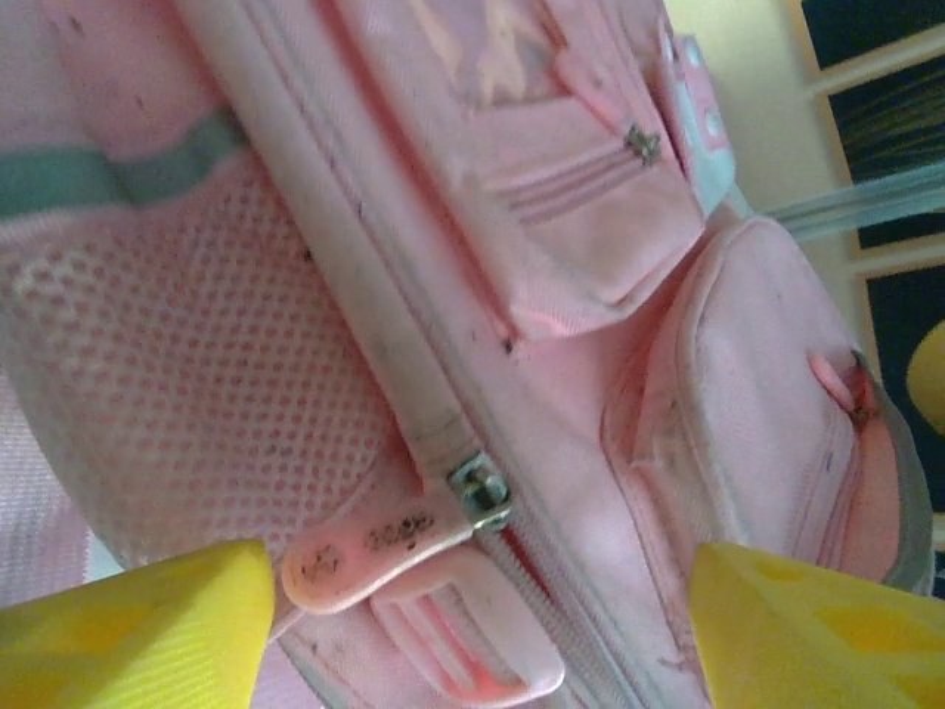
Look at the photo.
sideways offset the bag near (306, 353) vs gripper
Use a full sentence.
=> In the left-right direction, the bag near (306, 353) is displaced from the claw by 31 millimetres to the left.
tcp to the bag near (306, 353) along the approach axis, how far
Use a full sentence.
=> Only counting the approach direction, the bag near (306, 353) is forward of the fingertip plane by 24 millimetres.
Along the gripper frame's vertical axis, how far is the bag near (306, 353) from where the gripper points? Use a full sentence.
=> Seen from the wrist camera, the bag near (306, 353) sits off the gripper axis vertically, at 27 millimetres up.
